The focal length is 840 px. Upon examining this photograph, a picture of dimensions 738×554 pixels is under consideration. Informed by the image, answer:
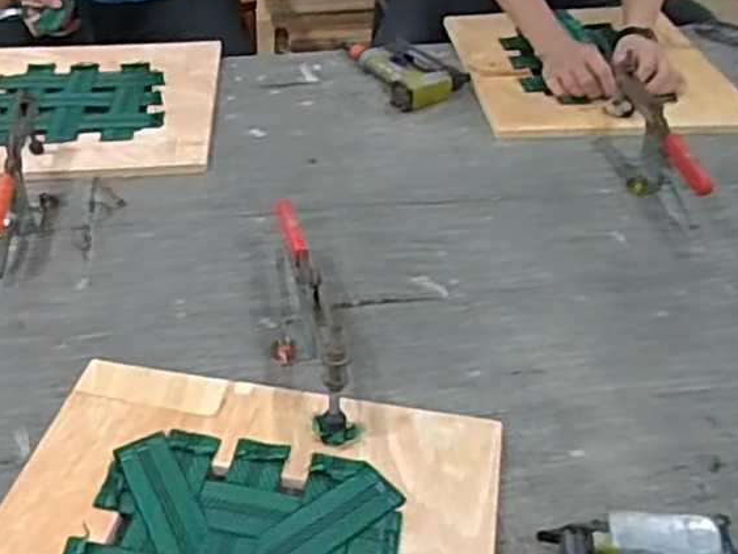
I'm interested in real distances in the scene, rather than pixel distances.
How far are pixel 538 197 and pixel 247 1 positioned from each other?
86.2 centimetres

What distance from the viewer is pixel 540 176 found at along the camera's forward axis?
3.835ft

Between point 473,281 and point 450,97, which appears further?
point 450,97

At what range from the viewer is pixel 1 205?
36.78 inches

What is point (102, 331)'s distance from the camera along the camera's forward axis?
2.897ft

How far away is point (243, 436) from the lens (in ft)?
2.525

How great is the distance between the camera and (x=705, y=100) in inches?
51.46

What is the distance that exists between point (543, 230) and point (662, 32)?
0.560 meters

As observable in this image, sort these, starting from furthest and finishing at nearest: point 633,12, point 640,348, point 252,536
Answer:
point 633,12 → point 640,348 → point 252,536

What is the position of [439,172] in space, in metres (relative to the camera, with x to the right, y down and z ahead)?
(0.098, -0.146, 1.165)

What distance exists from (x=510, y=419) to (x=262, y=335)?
26.4 cm

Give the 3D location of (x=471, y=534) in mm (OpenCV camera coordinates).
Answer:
(81, 205, 703)

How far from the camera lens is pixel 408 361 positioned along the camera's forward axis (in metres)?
0.863

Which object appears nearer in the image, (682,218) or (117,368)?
(117,368)

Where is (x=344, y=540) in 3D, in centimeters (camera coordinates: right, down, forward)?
(-2.1, 20.8, 69.3)

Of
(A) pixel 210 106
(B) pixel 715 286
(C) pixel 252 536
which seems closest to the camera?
(C) pixel 252 536

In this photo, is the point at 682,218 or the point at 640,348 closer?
the point at 640,348

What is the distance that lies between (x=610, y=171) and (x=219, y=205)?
54.2 cm

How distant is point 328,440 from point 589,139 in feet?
2.288

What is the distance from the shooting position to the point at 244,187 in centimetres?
108.6

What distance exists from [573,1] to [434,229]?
1042 mm

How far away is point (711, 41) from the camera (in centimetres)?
148.3

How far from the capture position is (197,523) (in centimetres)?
69.6
